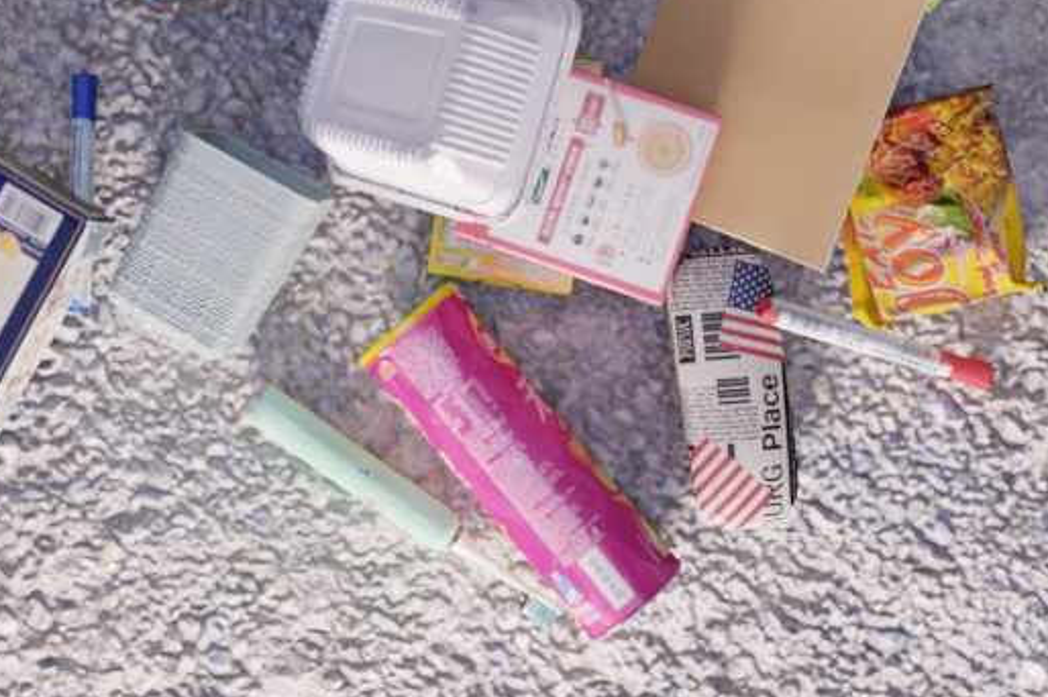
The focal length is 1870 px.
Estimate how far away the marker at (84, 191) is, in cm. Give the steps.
Edges: (84, 71), (82, 314)
Physical size across the line of sight: about 14.9 cm
Size in pixels = sqrt((84 - 82)^2 + (314 - 71)^2) = 243 px
Distance from the camera = focal length * physical size / size in pixels = 1870 * 14.9 / 243 = 114.7 cm
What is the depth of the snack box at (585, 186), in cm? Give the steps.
Edges: (453, 220), (665, 296)
Physical size across the line of sight: about 12.9 cm
Size in pixels = sqrt((665 - 453)^2 + (296 - 220)^2) = 225 px
Distance from the camera = focal length * physical size / size in pixels = 1870 * 12.9 / 225 = 107.2 cm
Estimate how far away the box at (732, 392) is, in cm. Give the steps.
Edges: (713, 253), (755, 525)
Physical size across the line of sight: about 16.1 cm
Size in pixels = sqrt((755 - 713)^2 + (525 - 253)^2) = 275 px
Distance from the camera = focal length * physical size / size in pixels = 1870 * 16.1 / 275 = 109.5 cm
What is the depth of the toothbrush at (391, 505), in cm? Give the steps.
Edges: (248, 399), (562, 609)
Physical size across the line of sight: about 22.4 cm
Size in pixels = sqrt((562 - 248)^2 + (609 - 399)^2) = 378 px
Distance from the camera = focal length * physical size / size in pixels = 1870 * 22.4 / 378 = 110.8 cm
